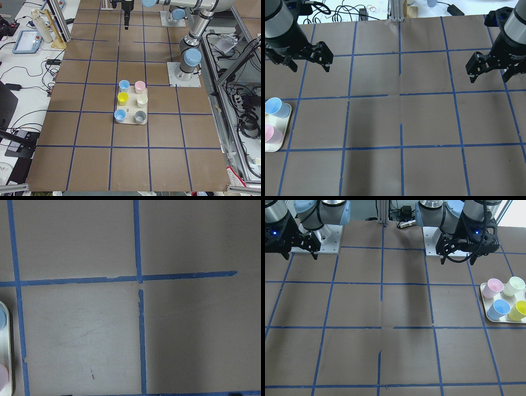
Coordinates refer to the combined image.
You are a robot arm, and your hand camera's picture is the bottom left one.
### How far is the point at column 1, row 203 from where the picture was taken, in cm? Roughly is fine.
Approximately 49 centimeters.

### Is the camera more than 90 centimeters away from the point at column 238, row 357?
No.

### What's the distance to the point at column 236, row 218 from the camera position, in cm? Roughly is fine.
Approximately 48 centimeters.

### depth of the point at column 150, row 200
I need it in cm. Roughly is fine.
Approximately 48 centimeters.

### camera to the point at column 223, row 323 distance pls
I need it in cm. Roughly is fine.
Approximately 49 centimeters.

